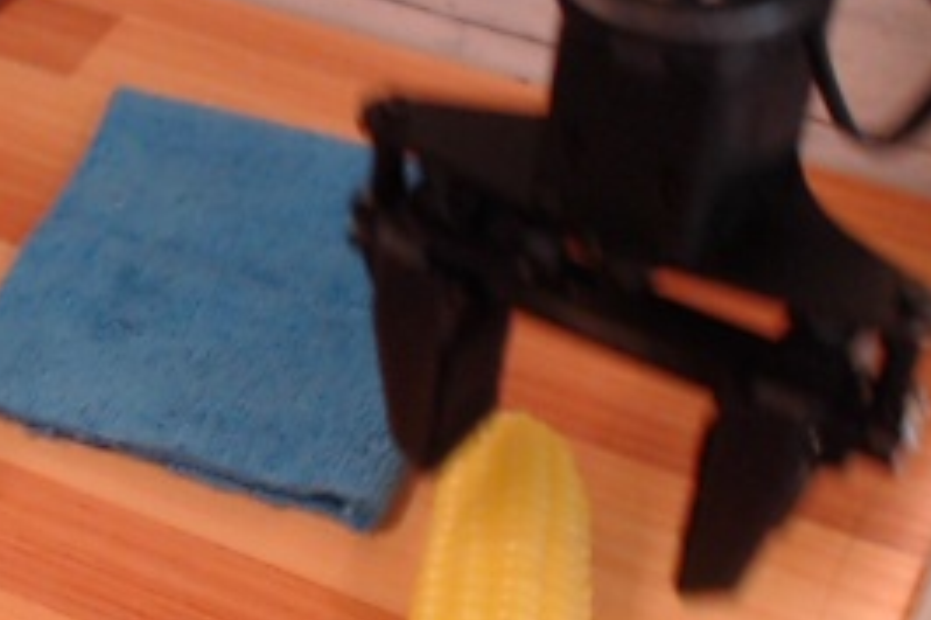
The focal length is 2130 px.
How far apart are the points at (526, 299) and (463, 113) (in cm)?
3.4
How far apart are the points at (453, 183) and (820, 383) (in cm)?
7.2
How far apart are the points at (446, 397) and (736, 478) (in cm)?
5.9
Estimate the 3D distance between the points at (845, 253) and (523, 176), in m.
0.05
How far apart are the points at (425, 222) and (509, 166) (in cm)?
1.9
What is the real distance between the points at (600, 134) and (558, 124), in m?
0.007
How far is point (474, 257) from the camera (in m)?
0.37
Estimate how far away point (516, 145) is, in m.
0.36
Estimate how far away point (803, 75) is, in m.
0.35
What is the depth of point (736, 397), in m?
0.34
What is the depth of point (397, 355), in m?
0.38
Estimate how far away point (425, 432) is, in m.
0.39
